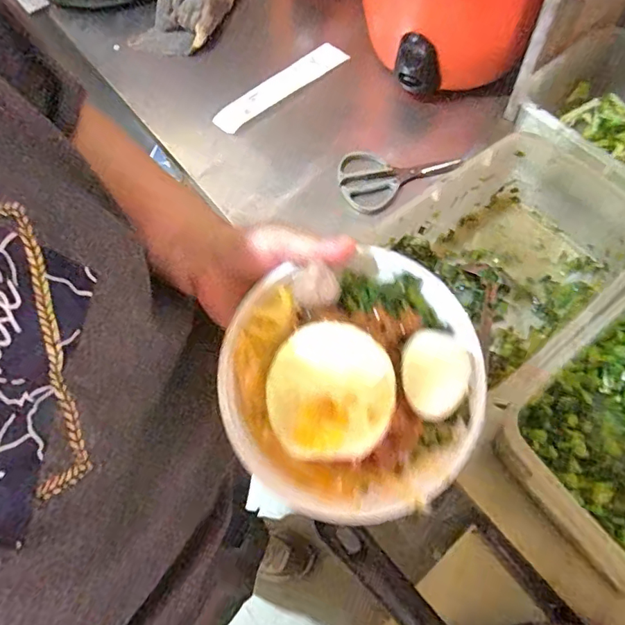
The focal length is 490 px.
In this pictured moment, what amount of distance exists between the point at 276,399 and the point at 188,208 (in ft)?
0.561

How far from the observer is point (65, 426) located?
23.6 cm

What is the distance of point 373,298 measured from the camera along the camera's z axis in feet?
1.069

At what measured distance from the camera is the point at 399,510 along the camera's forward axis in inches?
10.91

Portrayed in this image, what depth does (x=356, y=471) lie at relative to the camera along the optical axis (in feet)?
0.944

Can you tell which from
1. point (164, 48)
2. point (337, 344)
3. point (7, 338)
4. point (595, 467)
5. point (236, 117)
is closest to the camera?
point (7, 338)

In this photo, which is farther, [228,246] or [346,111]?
[346,111]

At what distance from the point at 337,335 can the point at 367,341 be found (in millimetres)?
18

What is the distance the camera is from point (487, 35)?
1.864ft

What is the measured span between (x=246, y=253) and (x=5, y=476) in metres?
0.191

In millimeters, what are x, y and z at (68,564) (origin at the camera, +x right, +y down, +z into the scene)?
(-101, 103, 223)

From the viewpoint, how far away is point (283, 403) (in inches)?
11.67

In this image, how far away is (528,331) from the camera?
55.0 cm

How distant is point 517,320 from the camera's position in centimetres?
55.5

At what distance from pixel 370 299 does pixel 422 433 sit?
0.092 m

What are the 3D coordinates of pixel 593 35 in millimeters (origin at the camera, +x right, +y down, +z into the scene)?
(358, -353, 572)

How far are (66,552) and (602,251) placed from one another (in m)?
0.591

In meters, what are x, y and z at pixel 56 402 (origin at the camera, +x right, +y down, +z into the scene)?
(-0.114, 0.039, 0.235)

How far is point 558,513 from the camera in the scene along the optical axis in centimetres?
40.2

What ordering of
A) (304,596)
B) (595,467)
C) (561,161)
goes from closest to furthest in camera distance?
(595,467) → (561,161) → (304,596)

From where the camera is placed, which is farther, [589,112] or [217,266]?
[589,112]

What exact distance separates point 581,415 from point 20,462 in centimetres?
48.1

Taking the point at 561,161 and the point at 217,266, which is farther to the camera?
the point at 561,161
